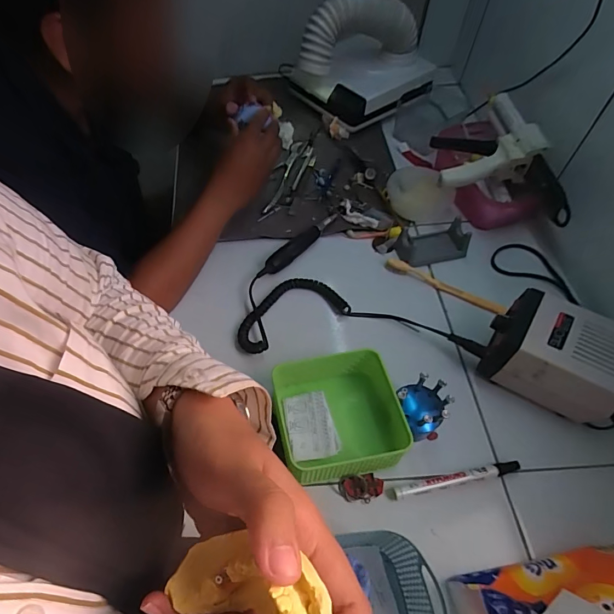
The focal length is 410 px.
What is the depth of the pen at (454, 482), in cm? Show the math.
Edges: (388, 494), (520, 465)
Physical size across the line of sight ≈ 15.2 cm
Size in the image = √((520 - 388)² + (494 - 465)²) = 135 px
Depth = focal length · physical size / size in the image = 410 · 15.2 / 135 = 46.2 cm
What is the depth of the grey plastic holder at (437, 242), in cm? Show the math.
Edges: (394, 249), (471, 237)
Physical size across the line of sight ≈ 11.8 cm
Size in the image = √((471 - 394)² + (249 - 237)²) = 78 px
Depth = focal length · physical size / size in the image = 410 · 11.8 / 78 = 62.0 cm
